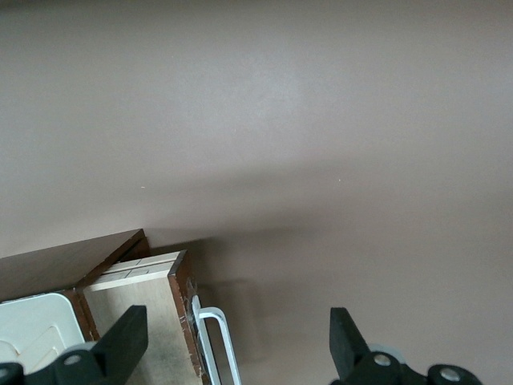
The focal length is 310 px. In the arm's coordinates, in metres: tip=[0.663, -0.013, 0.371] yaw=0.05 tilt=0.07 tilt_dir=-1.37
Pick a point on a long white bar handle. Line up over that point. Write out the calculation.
Long white bar handle: pixel (203, 313)
Where the gripper would land: (248, 178)
Error right in the image ≈ -0.058 m
Error up in the image ≈ -0.152 m
Image right, in the arm's axes = (cos(yaw), sin(yaw)) = (cos(0.05), sin(0.05)) = (0.999, 0.050)
Image up, in the arm's axes = (-sin(yaw), cos(yaw)) = (-0.050, 0.999)
Move = error right × image right + error up × image up = -0.058 × (0.999, 0.050) + (-0.152) × (-0.050, 0.999) = (-0.050, -0.155) m
Goal = tip + move = (0.663, -0.013) + (-0.050, -0.155) = (0.613, -0.168) m
Length of the move = √((-0.050)² + (-0.155)²) = 0.163 m
Lined up already (within 0.02 m)? 0.163 ≥ 0.02, so no
